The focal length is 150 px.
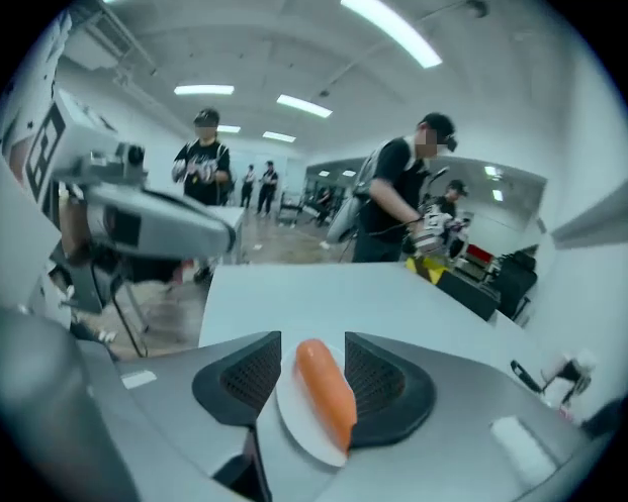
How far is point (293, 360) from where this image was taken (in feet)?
0.65

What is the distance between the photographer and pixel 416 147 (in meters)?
0.65

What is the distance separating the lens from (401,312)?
336mm

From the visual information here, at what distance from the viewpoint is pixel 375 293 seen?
1.320ft

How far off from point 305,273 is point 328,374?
0.30 meters

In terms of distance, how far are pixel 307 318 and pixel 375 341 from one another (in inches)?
8.53

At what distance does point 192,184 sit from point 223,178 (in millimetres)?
238

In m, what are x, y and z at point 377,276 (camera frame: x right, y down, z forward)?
(0.221, 0.087, 0.507)

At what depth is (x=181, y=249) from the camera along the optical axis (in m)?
0.07

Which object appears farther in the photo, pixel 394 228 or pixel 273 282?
pixel 394 228

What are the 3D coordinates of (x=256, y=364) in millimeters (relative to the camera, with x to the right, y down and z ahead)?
(-33, 66, 74)

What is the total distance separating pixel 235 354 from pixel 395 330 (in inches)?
12.63

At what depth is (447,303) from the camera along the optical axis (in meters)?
0.40

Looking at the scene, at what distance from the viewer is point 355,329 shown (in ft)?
0.89

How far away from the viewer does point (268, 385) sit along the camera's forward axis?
0.09 meters

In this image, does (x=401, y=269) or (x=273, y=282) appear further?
(x=401, y=269)

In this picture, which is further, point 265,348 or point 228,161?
point 228,161

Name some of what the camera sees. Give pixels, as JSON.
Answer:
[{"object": "white plate", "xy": [308, 429]}]
